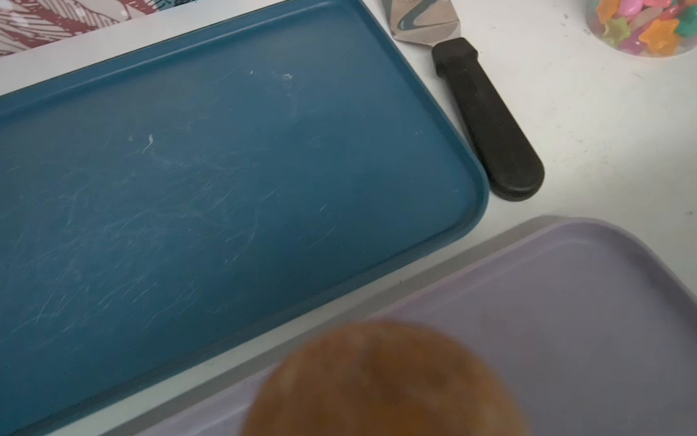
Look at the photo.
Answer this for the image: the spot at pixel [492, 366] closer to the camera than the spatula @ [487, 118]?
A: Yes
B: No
A: Yes
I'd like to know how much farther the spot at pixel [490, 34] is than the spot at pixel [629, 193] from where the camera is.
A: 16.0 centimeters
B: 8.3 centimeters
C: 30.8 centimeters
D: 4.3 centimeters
B: 8.3 centimeters
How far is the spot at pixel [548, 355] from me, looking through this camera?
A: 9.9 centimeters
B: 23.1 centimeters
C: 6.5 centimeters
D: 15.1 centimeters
D: 15.1 centimeters
